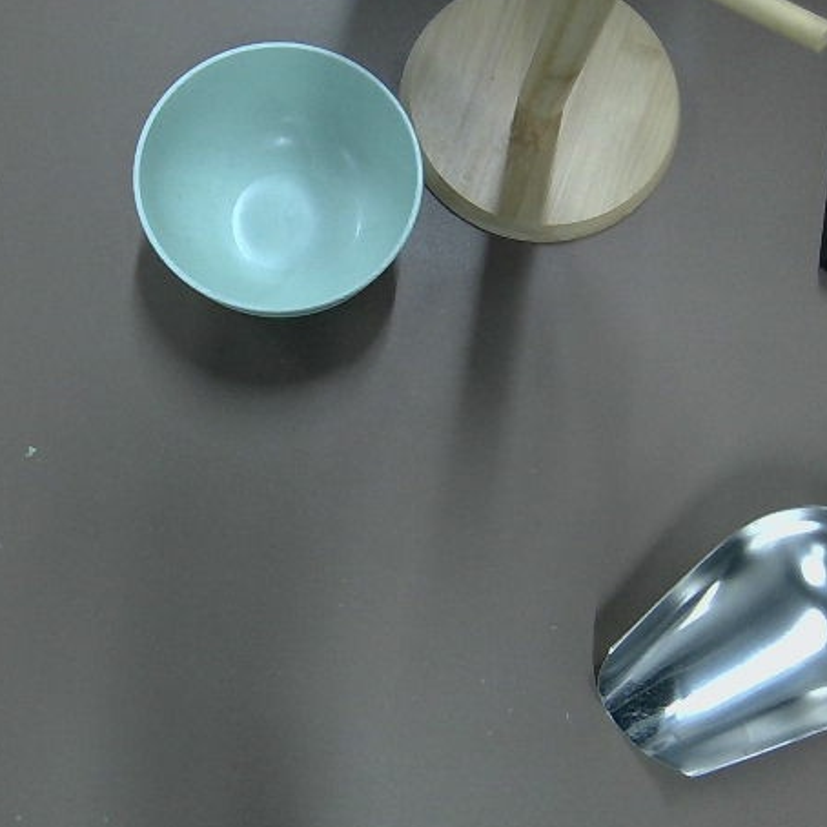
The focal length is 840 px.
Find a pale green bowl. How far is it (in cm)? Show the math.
Location: (279, 172)
Opposite edges: (179, 79), (376, 276)
Apparent size = √((376 - 179)² + (276 - 79)²) = 279 px
Actual size ≈ 13.3 cm
Distance from the camera = focal length × actual size / apparent size = 840 × 13.3 / 279 = 40.0 cm
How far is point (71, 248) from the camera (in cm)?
44.2
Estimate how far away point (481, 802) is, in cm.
40.0
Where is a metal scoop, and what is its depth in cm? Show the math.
Location: (789, 633)
Opposite edges: (733, 536), (807, 734)
Apparent size = √((807 - 733)² + (734 - 536)²) = 211 px
Actual size ≈ 9.5 cm
Distance from the camera = focal length × actual size / apparent size = 840 × 9.5 / 211 = 37.8 cm
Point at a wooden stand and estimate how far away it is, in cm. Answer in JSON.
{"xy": [540, 95], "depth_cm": 42.2}
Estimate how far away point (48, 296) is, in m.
0.44
